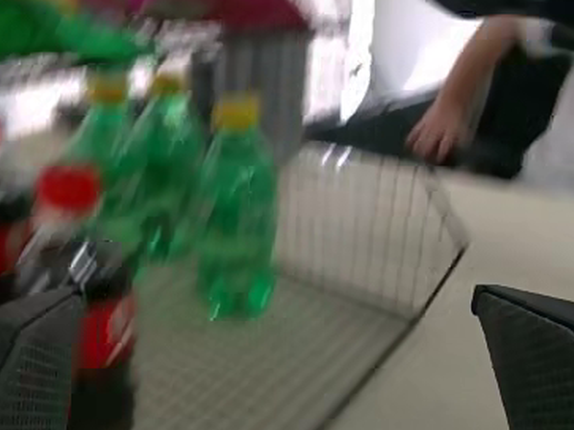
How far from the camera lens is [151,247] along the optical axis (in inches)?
19.82

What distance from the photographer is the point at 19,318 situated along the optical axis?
77 millimetres

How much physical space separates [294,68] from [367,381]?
473 mm

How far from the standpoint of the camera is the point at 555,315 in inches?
3.33

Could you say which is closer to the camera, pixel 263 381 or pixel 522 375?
pixel 522 375

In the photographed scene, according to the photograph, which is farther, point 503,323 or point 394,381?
point 394,381

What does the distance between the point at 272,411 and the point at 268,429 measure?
0.015m

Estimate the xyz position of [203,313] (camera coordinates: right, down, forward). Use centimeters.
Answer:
(-6.2, 7.3, 45.2)

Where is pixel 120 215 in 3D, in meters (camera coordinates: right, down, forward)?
(-0.130, 0.001, 0.476)

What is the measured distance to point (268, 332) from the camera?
43.8 cm

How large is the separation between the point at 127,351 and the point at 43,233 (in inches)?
3.24

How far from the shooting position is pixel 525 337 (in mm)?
91

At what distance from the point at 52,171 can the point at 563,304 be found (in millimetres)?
256

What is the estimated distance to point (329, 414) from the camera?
0.363 meters

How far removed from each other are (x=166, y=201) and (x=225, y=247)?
0.081 m

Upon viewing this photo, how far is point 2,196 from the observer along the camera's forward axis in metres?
0.348

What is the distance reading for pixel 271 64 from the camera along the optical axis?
732 millimetres

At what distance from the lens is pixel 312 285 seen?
1.651 ft

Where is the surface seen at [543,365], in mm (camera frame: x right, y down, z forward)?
(34, 21, 86)

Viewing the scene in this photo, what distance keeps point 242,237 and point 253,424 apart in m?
0.134

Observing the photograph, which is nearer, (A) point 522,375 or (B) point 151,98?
(A) point 522,375
